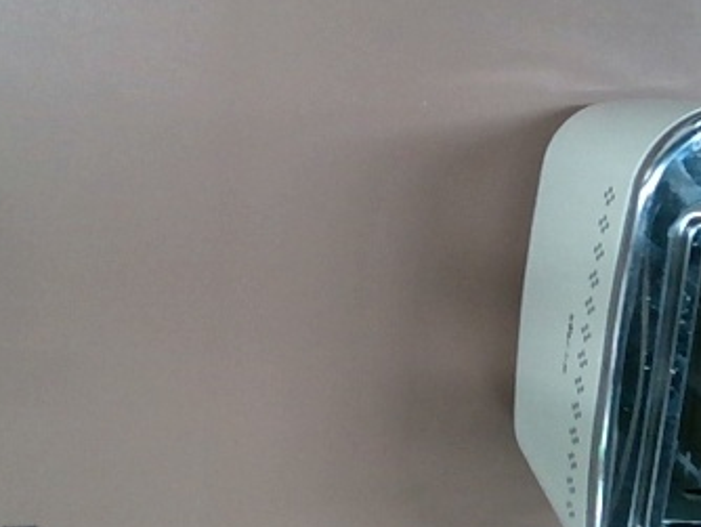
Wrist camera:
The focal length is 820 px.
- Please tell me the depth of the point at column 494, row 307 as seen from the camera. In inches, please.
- It's 21.2 in away.
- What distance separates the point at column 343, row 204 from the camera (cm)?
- The depth is 52.1 cm.
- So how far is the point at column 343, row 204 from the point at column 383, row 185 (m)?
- Straight line: 0.028 m.
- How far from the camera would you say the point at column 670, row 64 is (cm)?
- Maybe 51.1 cm.
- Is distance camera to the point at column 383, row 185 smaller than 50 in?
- yes
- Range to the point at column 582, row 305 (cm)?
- About 40.6 cm.
